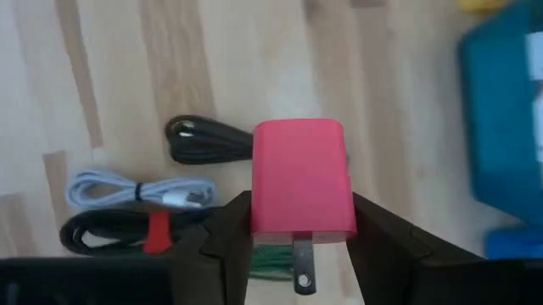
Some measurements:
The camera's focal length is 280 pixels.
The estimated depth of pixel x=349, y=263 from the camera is 25 centimeters.
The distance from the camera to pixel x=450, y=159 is 27 centimeters.
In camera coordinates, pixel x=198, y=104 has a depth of 23 centimeters.
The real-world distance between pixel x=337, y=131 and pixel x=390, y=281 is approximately 5 centimeters.
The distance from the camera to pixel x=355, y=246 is 9 centimeters.
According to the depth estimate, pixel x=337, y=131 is 10 centimeters from the camera.
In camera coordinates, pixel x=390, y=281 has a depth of 7 centimeters.
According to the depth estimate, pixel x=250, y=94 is 23 centimeters from the camera.
